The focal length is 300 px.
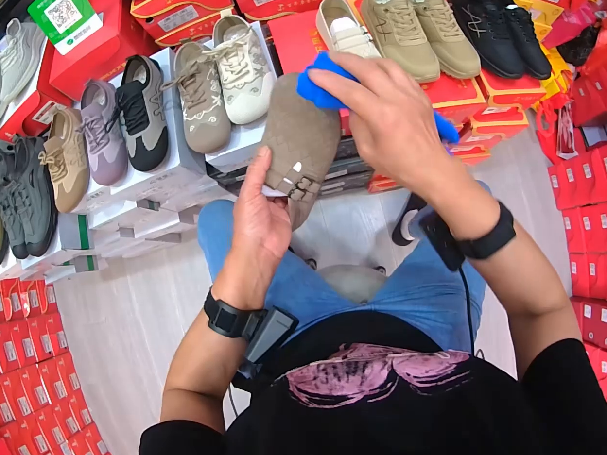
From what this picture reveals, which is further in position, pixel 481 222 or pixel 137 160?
pixel 137 160

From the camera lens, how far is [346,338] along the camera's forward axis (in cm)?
50.8

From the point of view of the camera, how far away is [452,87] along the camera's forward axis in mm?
476

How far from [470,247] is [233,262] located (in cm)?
24.3

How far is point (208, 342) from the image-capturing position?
0.304 m

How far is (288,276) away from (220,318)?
186 mm

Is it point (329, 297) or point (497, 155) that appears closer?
point (329, 297)

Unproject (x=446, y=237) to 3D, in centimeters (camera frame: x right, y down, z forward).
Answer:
(14.7, 0.9, 28.3)

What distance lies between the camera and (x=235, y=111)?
0.454 meters

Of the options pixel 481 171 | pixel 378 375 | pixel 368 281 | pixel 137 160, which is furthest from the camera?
pixel 481 171

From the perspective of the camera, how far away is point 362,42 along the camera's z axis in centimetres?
42.1

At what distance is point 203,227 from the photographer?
58.5 centimetres

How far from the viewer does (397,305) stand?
0.419 metres

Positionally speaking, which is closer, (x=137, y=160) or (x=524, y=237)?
(x=524, y=237)

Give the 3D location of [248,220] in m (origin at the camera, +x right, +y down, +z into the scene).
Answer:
(-0.058, -0.008, 0.313)

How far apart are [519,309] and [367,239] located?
2.392 feet

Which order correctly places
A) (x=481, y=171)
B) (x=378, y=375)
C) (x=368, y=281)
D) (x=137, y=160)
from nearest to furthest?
(x=378, y=375), (x=137, y=160), (x=368, y=281), (x=481, y=171)

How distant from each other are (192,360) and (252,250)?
0.142 meters

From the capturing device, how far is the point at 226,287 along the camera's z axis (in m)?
0.309

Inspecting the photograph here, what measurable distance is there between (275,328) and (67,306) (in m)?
1.340

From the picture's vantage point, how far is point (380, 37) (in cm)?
45.1

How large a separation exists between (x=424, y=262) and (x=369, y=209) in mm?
510

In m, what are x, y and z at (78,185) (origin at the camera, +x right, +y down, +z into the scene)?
(-0.435, -0.091, 0.455)
